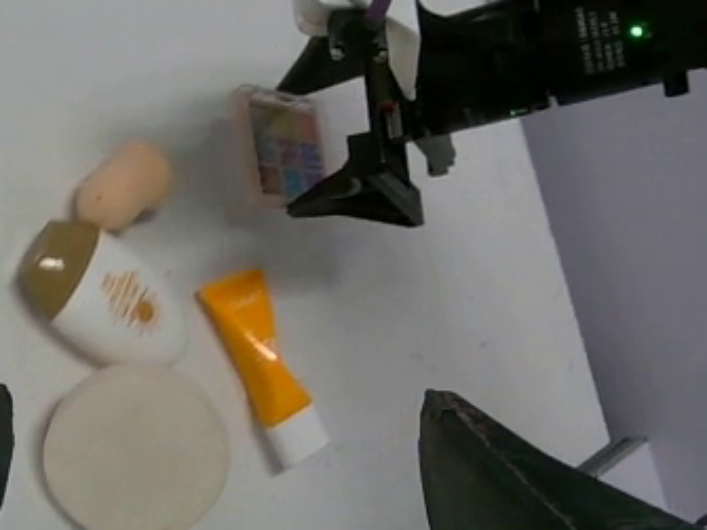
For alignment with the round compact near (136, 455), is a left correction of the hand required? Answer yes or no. yes
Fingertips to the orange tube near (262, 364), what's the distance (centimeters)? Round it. 33 cm
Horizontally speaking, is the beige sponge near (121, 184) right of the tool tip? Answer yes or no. no
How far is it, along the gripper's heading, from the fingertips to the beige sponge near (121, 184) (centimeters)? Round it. 24 cm
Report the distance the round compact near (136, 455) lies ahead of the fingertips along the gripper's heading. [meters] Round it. 0.11 m
